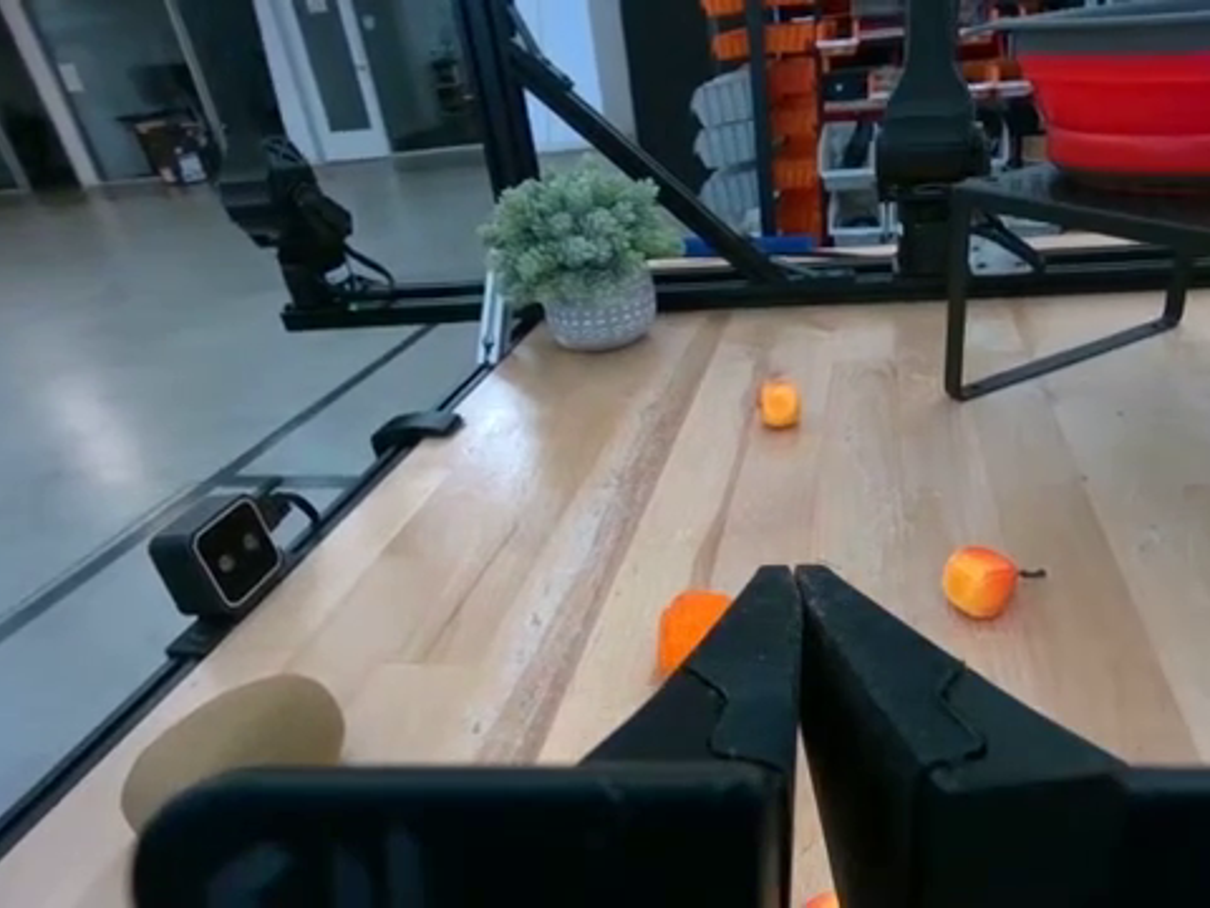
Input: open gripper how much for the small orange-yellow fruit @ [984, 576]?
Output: ~1.1 inches
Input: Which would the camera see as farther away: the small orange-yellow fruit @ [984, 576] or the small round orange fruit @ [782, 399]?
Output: The small round orange fruit
